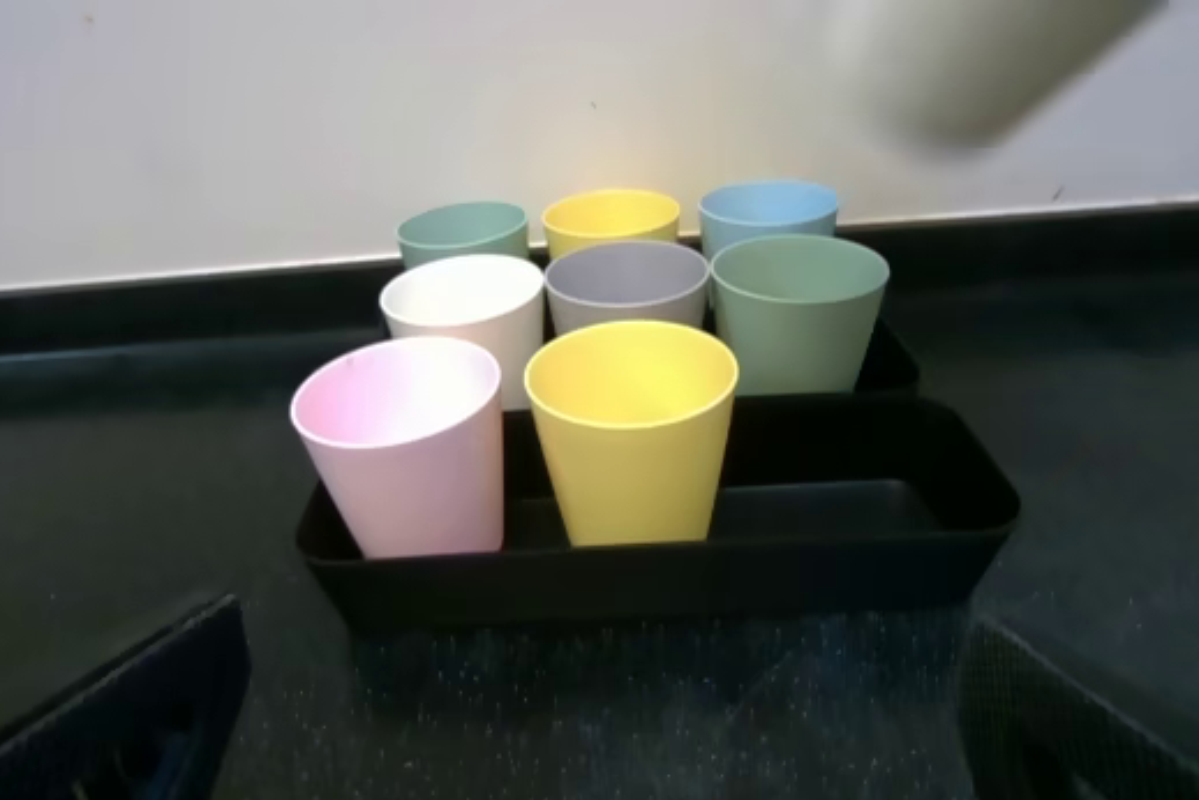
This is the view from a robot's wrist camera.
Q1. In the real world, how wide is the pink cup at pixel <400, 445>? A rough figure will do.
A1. 7 centimeters.

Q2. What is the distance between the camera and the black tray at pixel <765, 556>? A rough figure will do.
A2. 26 centimeters.

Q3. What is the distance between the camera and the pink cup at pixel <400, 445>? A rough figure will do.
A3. 24 centimeters.

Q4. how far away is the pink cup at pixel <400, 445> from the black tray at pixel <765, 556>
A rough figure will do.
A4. 13 centimeters.

